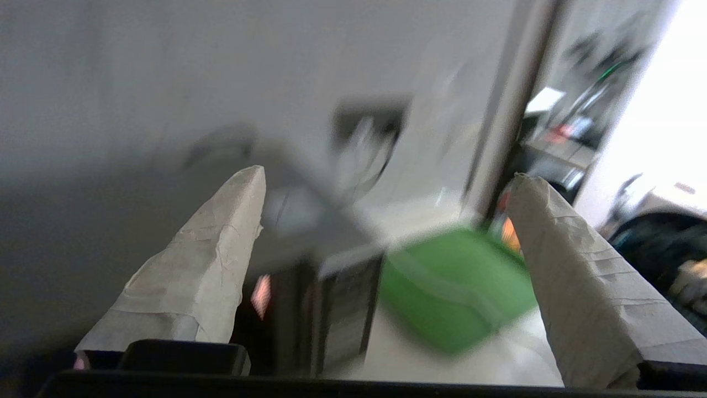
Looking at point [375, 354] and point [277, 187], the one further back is point [375, 354].
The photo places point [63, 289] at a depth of 32 cm.
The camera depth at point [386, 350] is 64 cm.
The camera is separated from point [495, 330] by 69 cm.
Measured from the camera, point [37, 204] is 42 cm away.
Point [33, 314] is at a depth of 30 cm.
